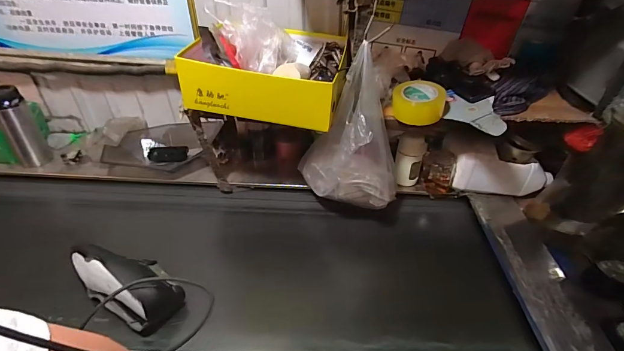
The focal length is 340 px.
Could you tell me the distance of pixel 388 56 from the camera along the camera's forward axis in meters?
0.93

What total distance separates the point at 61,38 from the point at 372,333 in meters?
1.14

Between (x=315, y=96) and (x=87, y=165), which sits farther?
(x=87, y=165)

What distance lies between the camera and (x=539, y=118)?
2.451 feet

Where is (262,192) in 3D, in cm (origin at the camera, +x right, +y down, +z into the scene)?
(-14.1, 4.8, 100.5)

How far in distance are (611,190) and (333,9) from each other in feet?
2.72

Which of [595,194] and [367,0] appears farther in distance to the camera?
[595,194]

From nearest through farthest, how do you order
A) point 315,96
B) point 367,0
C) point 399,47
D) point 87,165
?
point 367,0 < point 315,96 < point 399,47 < point 87,165

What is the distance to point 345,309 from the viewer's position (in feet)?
2.59

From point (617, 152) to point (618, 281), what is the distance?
31.5 cm

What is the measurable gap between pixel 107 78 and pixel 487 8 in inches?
44.42

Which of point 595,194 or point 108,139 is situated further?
point 108,139

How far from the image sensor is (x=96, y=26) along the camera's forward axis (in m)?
0.97

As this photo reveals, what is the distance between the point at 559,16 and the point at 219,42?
826mm

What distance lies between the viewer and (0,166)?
3.484 ft

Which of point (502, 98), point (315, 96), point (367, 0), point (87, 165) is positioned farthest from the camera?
point (87, 165)

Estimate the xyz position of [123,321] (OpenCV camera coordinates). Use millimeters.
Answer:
(-354, 274, 679)

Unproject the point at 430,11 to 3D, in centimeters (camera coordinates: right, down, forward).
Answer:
(31.6, -43.5, 86.9)

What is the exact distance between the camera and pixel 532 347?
653 mm

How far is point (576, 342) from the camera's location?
63.3 cm

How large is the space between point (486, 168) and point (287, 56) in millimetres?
632

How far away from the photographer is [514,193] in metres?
0.96

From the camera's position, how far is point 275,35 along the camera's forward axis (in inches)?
30.03
